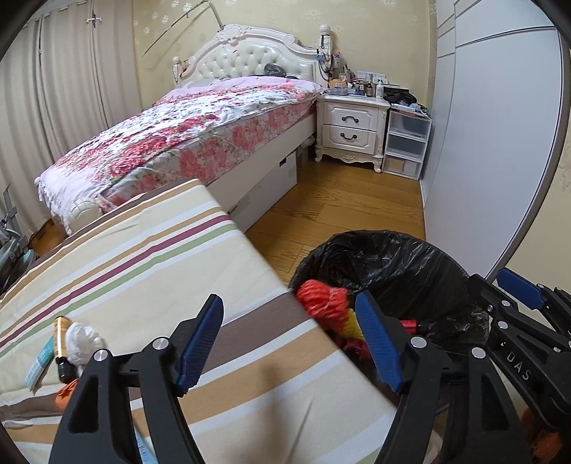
whether the spot at (365,114) is farther from the viewer than the spot at (423,320)

Yep.

Does the spot at (433,94) appear closer to the camera than the spot at (255,160) in this picture?

Nope.

What depth does the camera see the spot at (340,62) at? A rough figure will do. Don't use digits.

One thousand five hundred three millimetres.

Give me the range from the camera to the spot at (375,233). A rough figure will do. Don't use digits.

Three hundred twenty-six millimetres.

Estimate how far the spot at (433,94) lies from the spot at (340,62) in the physical scene. A rough figure will do. Don't use digits.

Eight hundred sixteen millimetres.

What distance separates the spot at (429,283) from the camera? A rough figure will do. Don't use digits.

Two hundred eighty-seven millimetres.

